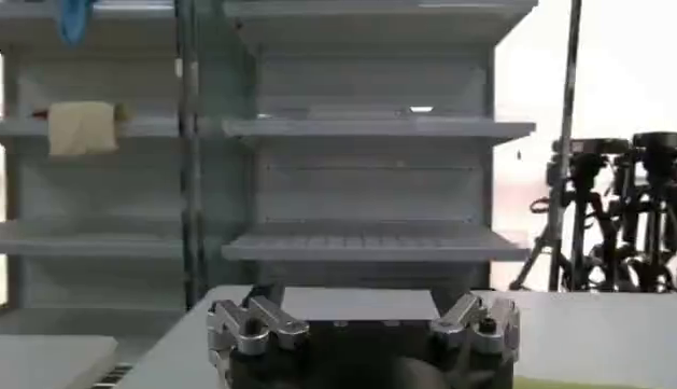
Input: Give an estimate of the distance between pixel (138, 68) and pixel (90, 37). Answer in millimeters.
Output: Roughly 185 mm.
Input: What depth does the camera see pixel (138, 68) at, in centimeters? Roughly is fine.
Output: Roughly 136 cm.
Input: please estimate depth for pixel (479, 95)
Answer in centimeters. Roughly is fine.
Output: Roughly 139 cm.
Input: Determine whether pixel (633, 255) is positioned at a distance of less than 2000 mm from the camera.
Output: Yes.
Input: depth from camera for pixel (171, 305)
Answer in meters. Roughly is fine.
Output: Roughly 1.36 m.
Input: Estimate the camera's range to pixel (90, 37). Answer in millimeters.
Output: Roughly 1196 mm.
